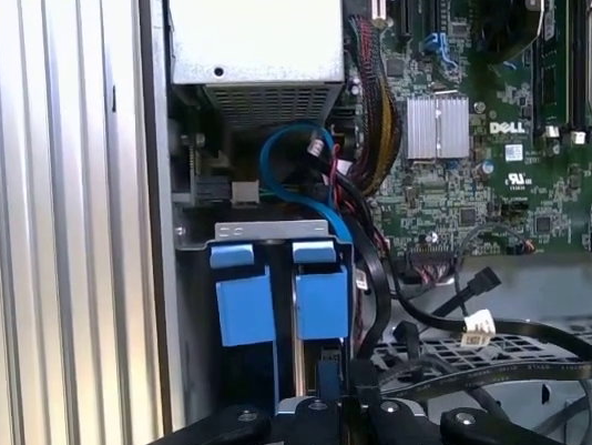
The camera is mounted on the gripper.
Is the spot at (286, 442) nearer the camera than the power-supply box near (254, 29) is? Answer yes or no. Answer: Yes
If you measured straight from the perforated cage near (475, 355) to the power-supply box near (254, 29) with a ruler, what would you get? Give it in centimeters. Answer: About 23.3 centimetres
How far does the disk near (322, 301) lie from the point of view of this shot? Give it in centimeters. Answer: About 17.2 centimetres
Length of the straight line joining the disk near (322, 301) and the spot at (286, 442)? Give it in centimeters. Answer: About 8.0 centimetres
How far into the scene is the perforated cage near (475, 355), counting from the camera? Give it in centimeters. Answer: About 27.6 centimetres
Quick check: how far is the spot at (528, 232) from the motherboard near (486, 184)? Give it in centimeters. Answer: About 4.8 centimetres
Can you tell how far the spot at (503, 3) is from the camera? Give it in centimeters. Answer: About 25.9 centimetres
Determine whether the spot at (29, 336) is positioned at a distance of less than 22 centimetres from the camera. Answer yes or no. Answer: No
